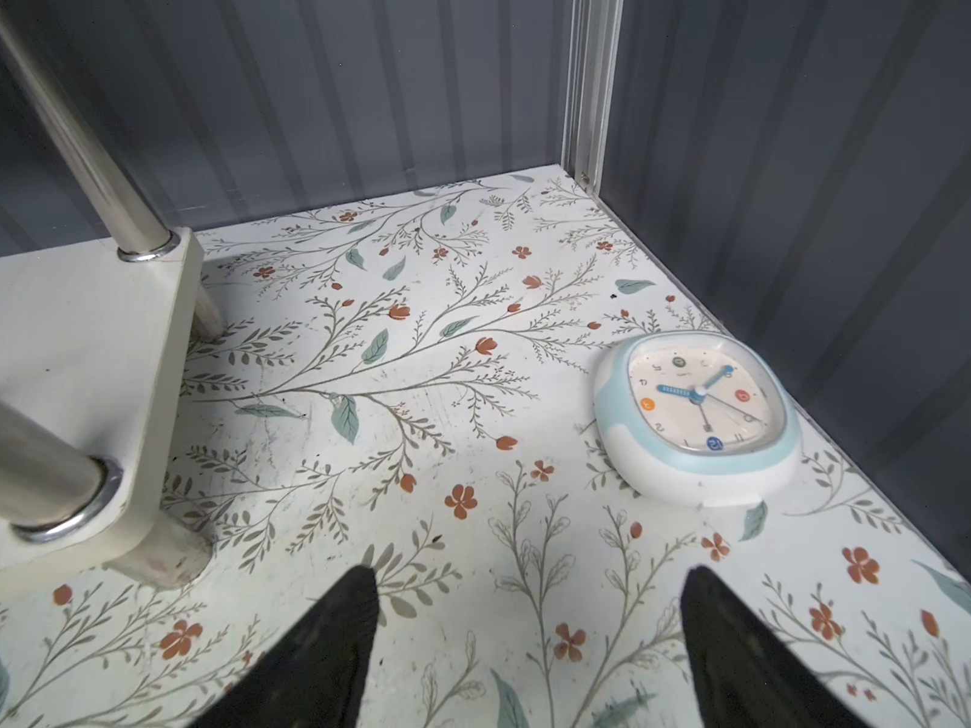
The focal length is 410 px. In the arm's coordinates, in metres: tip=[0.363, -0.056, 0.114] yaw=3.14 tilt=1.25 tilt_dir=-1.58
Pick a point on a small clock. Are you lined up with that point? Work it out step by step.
Small clock: at (695, 407)
Going straight down, the gripper lands at: (522, 675)
Offset right in the image ≈ 0.092 m
Offset up in the image ≈ 0.104 m
Image right, in the arm's axes = (cos(yaw), sin(yaw)) = (cos(3.14), sin(3.14)) = (-1.000, 0.002)
Image up, in the arm's axes = (-sin(yaw), cos(yaw)) = (-0.002, -1.000)
Move = offset right × image right + offset up × image up = 0.092 × (-1.000, 0.002) + 0.104 × (-0.002, -1.000) = (-0.092, -0.104) m
Target = tip + move = (0.363, -0.056) + (-0.092, -0.104) = (0.271, -0.160) m
Distance to move = √((-0.092)² + (-0.104)²) = 0.139 m
Lined up (within 0.02 m)? 0.139 ≥ 0.02, so no
